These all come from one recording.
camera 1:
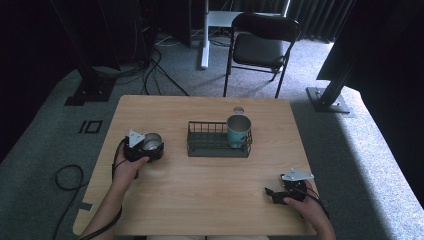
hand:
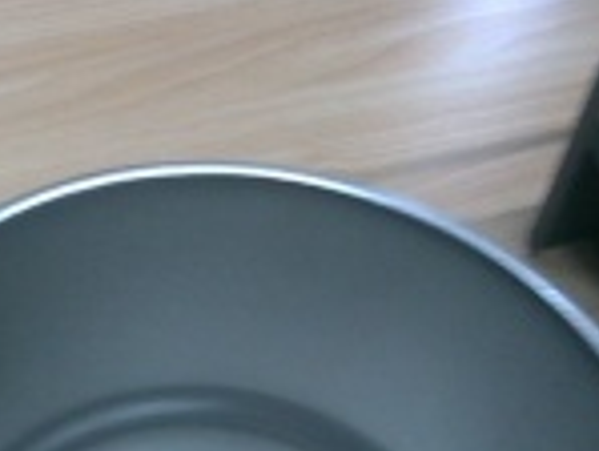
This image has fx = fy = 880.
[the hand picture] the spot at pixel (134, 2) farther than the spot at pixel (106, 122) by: 6.3 centimetres
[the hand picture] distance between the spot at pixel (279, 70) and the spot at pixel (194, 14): 4.6 centimetres
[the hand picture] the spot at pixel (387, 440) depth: 10.1 centimetres
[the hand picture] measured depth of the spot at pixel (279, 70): 29.6 centimetres
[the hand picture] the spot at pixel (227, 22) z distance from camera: 31.8 centimetres
